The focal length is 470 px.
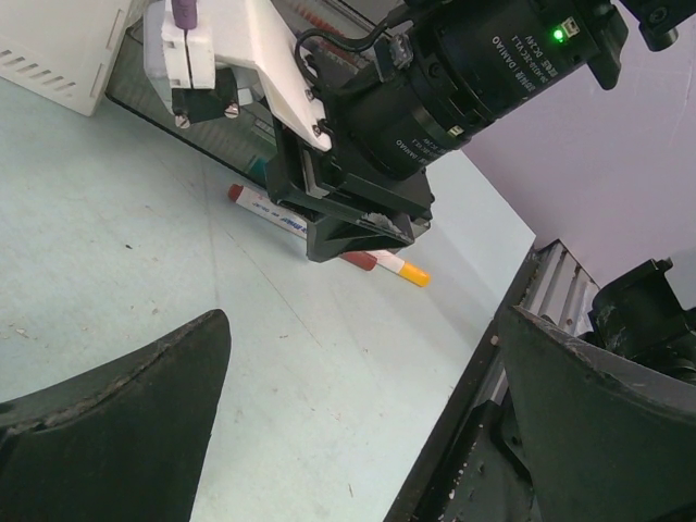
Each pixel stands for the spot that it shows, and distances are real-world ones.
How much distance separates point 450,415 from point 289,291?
150mm

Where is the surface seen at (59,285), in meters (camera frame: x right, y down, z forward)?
(-0.137, 0.012, 0.227)

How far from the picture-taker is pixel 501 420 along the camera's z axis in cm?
35.6

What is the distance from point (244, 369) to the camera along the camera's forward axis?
0.850 ft

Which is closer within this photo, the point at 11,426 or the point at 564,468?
the point at 11,426

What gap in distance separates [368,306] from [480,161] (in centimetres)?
41.8

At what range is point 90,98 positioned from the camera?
0.932ft

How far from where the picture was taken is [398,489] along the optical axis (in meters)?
0.274

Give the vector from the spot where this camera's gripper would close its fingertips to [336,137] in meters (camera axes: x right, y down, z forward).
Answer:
(-0.010, -0.075, 0.065)

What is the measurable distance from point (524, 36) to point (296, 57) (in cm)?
9.7

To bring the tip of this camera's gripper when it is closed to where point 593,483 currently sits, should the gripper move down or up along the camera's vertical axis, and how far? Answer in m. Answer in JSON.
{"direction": "down", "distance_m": 0.024}

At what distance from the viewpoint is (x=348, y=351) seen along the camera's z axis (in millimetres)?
312

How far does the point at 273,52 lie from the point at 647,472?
0.592 ft

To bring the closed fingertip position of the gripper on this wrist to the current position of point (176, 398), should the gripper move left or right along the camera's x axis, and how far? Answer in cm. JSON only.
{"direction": "left", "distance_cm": 4.5}

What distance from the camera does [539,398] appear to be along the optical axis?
11.3cm

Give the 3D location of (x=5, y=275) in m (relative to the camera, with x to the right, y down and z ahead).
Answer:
(-0.154, 0.007, 0.216)

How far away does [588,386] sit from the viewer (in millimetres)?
87

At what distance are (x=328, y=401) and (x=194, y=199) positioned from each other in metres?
0.154

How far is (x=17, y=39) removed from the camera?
0.256 meters

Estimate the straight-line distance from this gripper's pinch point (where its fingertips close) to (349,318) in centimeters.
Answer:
18.2

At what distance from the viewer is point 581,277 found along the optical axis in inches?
25.08

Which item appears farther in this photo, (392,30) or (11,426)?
(392,30)

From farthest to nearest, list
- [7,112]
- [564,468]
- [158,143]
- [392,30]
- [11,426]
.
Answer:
[158,143]
[7,112]
[392,30]
[564,468]
[11,426]

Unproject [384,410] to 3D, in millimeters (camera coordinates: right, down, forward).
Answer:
(24, 97, 302)

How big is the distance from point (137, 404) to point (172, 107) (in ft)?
0.406

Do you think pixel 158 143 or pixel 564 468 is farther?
pixel 158 143

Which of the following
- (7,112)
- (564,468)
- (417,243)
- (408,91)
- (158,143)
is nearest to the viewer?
(564,468)
